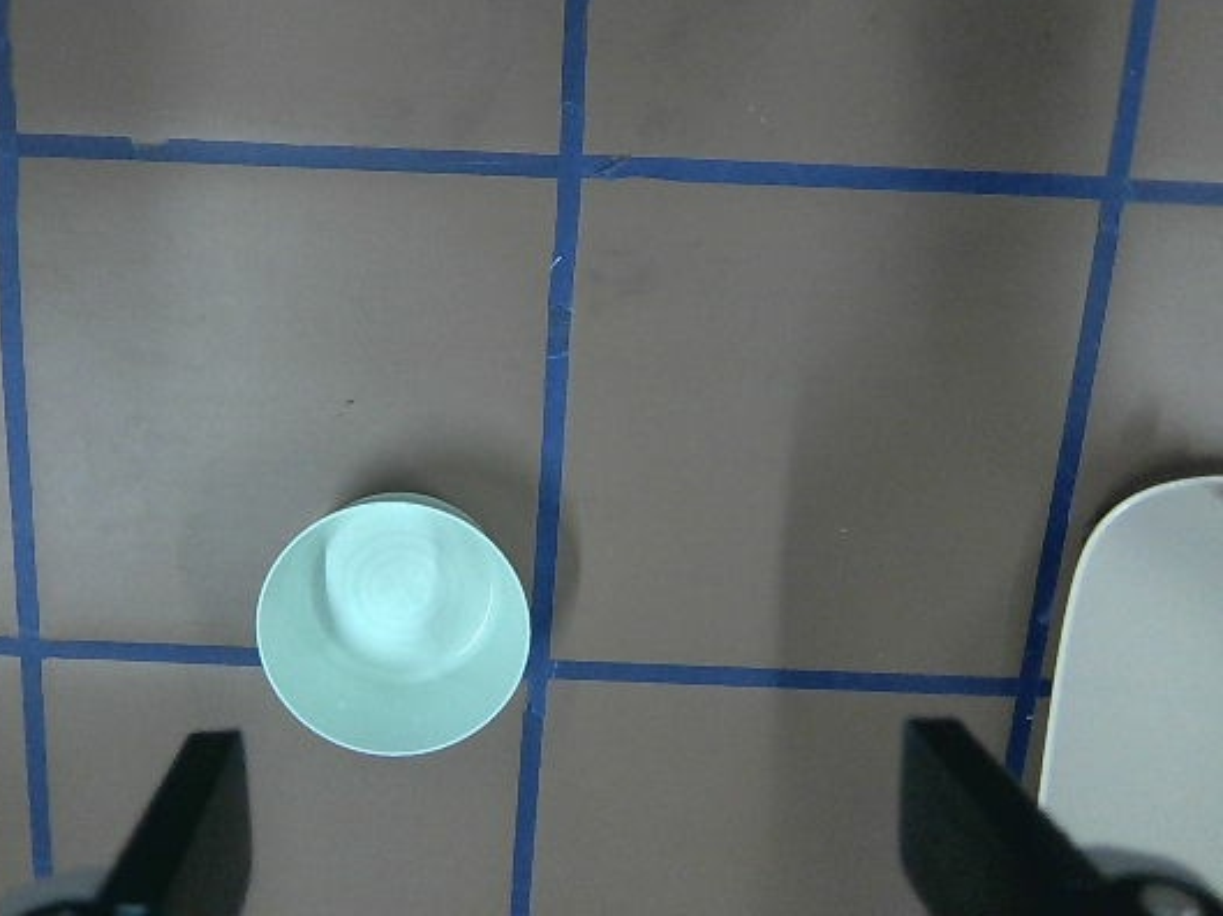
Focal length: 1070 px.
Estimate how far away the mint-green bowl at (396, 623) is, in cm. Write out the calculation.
Actual size ≈ 11.8 cm
Edges: (334, 511), (451, 745)
Apparent size = √((451 - 334)² + (745 - 511)²) = 262 px
Distance = focal length × actual size / apparent size = 1070 × 11.8 / 262 = 48.2 cm
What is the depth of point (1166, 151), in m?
0.459
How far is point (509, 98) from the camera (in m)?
0.458
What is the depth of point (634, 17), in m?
0.450
